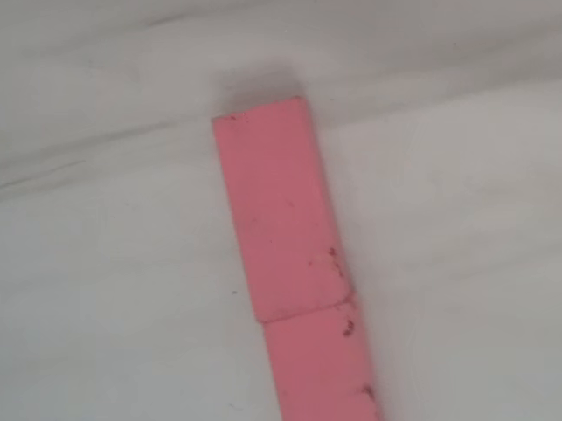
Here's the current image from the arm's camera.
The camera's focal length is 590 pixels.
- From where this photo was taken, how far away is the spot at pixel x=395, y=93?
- approx. 7.2 in
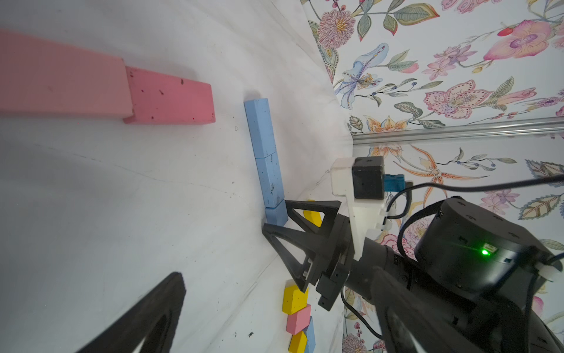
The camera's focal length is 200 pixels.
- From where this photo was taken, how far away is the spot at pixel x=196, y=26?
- approx. 6.5 in
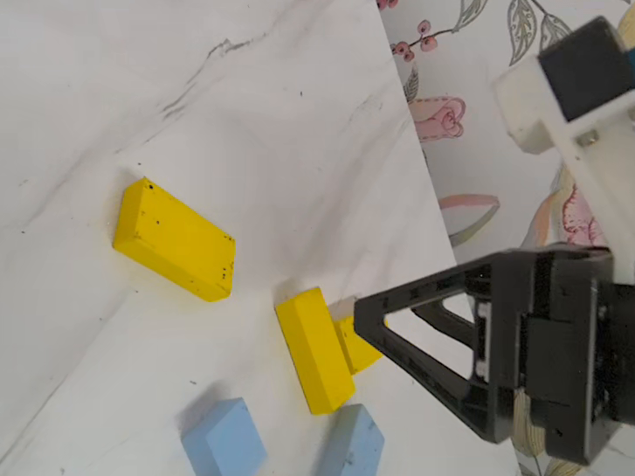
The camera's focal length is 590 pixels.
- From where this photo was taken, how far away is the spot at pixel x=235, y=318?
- approx. 11.6 in
